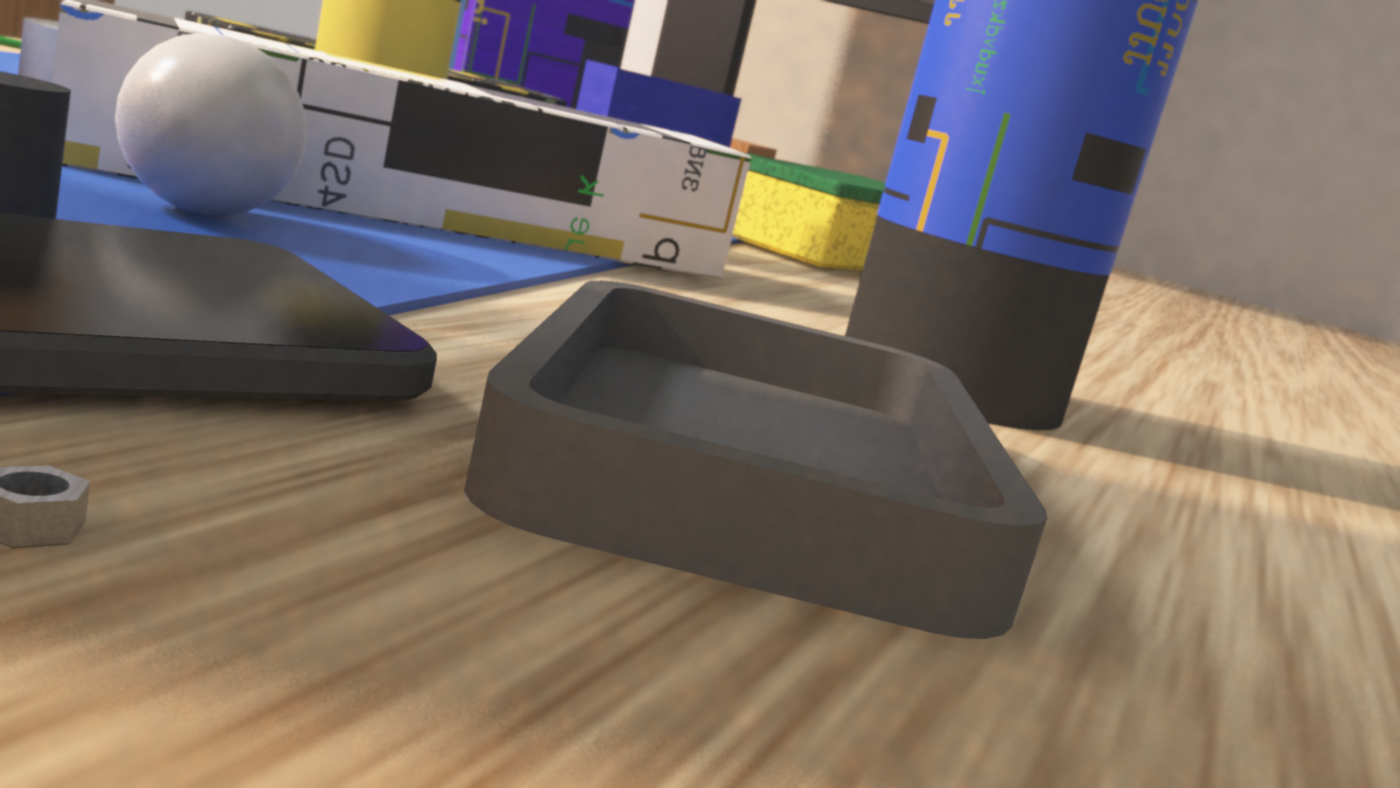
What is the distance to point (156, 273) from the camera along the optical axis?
0.203m

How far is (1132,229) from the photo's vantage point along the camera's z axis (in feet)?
3.378

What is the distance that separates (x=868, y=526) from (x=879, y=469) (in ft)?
0.211

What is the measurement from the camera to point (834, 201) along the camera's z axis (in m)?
0.500

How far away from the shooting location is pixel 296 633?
0.402ft

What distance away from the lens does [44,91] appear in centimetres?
23.2

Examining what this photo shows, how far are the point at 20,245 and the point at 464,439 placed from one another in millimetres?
79

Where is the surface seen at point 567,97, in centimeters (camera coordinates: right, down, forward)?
(-7.9, -17.6, 73.9)

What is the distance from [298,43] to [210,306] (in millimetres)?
301

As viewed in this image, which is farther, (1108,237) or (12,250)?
(1108,237)

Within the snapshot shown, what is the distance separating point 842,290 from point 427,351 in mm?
293

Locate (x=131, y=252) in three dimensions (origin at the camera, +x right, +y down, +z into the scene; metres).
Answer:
(-0.097, -0.024, 0.213)

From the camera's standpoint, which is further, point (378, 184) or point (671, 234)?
point (671, 234)

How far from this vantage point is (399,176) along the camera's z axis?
355 mm

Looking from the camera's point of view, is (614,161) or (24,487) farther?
(614,161)

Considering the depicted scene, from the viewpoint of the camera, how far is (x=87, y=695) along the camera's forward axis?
10.4 cm

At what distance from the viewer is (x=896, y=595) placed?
6.34 inches
